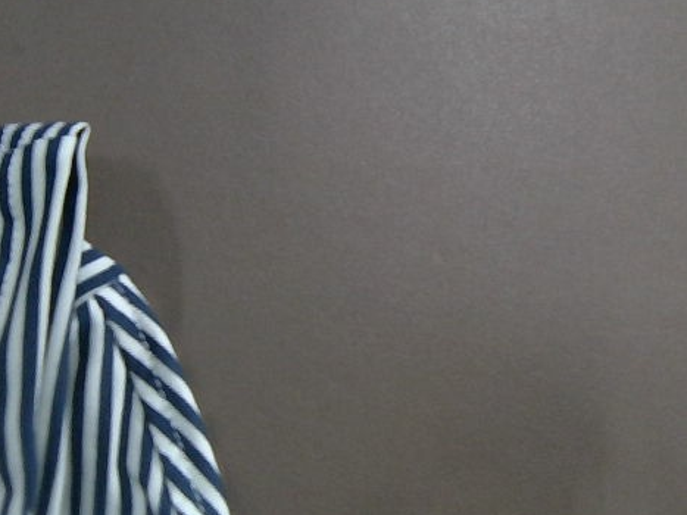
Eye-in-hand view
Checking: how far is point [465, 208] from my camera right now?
The camera is 18 centimeters from point [465, 208].
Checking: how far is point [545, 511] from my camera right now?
The camera is 17 centimeters from point [545, 511].
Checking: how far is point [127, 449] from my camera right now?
The camera is 16 centimeters from point [127, 449].
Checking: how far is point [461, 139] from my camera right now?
The camera is 18 centimeters from point [461, 139].
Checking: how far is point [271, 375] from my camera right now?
The camera is 17 centimeters from point [271, 375].
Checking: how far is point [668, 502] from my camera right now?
The camera is 17 centimeters from point [668, 502].
